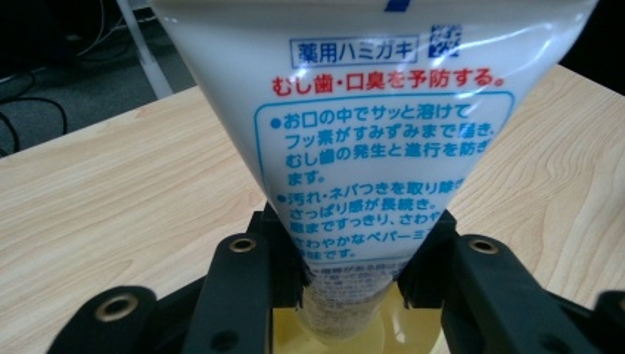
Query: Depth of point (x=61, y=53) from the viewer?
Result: 119 cm
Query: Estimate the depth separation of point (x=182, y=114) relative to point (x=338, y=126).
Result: 29 cm
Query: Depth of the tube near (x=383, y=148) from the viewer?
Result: 5 cm
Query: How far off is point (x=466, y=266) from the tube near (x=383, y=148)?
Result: 3 cm
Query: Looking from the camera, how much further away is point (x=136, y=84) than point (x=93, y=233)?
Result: 111 cm
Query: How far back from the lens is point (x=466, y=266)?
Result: 7 cm
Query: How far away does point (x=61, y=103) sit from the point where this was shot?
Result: 129 cm
